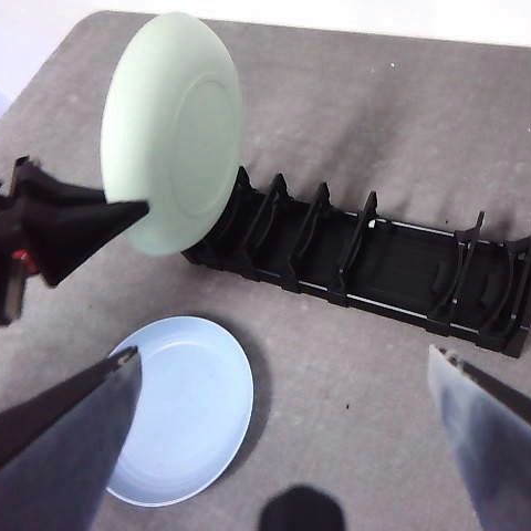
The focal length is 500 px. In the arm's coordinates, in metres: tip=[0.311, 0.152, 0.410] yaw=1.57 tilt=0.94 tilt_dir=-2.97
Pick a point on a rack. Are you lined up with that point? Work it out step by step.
Rack: at (459, 284)
Spot straight below the gripper: (389, 512)
Offset right in the picture ≈ 0.089 m
Offset up in the picture ≈ 0.188 m
Picture right, in the arm's axes = (cos(yaw), sin(yaw)) = (cos(1.57), sin(1.57)) = (0.001, 1.000)
Picture up, in the arm's axes = (-sin(yaw), cos(yaw)) = (-1.000, 0.001)
Move = offset right × picture right + offset up × picture up = 0.089 × (0.001, 1.000) + 0.188 × (-1.000, 0.001) = (-0.188, 0.089) m
Target = tip + move = (0.311, 0.152) + (-0.188, 0.089) = (0.123, 0.241) m
Distance to move = √((-0.188)² + 0.089²) = 0.208 m
Lined up (within 0.02 m)? 0.208 ≥ 0.02, so no
